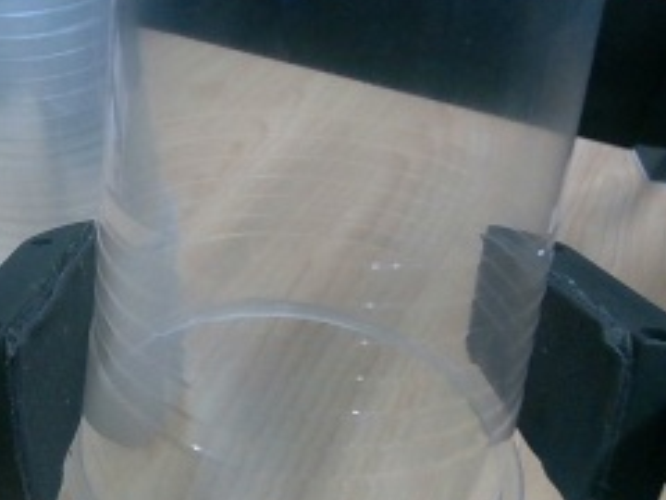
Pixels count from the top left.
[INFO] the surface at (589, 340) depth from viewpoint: 79 mm.
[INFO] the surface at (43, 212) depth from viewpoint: 154 mm.
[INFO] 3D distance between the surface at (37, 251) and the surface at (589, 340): 76 mm.
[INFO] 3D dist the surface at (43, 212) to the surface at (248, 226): 103 mm.
